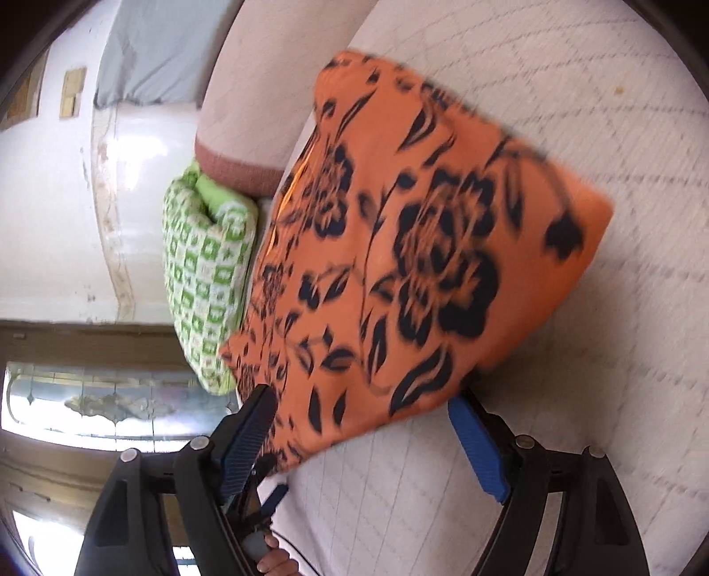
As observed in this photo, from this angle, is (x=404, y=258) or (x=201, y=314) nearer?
(x=404, y=258)

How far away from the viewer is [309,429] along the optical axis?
177 mm

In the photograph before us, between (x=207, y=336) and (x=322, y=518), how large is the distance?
1.508ft

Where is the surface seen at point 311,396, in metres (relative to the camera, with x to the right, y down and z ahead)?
(-0.033, 0.059, 0.179)

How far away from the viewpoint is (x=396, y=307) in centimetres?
12.3

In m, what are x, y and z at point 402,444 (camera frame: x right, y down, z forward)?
(0.026, 0.081, 0.150)

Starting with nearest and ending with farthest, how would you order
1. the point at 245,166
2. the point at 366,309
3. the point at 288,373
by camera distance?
1. the point at 366,309
2. the point at 288,373
3. the point at 245,166

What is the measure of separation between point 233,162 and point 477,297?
0.526 metres

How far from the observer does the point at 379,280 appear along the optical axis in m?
0.137

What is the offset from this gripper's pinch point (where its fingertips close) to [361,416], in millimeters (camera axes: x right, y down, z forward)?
(0, 20, 9)

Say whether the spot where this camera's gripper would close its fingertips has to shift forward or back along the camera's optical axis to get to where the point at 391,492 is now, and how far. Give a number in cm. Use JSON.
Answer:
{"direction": "forward", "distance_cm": 2.4}

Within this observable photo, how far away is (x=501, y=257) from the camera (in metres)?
0.073

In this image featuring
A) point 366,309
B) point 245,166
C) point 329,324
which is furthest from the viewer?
point 245,166

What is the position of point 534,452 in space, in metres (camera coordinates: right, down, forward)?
(0.053, 0.043, 0.061)

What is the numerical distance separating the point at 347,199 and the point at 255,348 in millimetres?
291

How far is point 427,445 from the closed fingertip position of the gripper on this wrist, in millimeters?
52

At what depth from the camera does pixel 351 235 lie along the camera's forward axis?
6.13 inches

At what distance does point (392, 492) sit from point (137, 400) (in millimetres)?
1204

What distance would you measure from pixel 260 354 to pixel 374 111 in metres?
0.310

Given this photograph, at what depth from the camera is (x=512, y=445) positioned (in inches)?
2.66

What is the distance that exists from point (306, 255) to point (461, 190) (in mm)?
130

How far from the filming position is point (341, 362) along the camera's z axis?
0.162 metres

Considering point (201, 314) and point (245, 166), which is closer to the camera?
point (245, 166)

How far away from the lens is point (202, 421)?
945 millimetres

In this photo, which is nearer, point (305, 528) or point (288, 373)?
point (288, 373)

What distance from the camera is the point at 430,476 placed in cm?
12.7

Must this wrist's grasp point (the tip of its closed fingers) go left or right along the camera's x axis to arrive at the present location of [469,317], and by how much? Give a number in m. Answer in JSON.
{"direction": "right", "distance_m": 0.036}
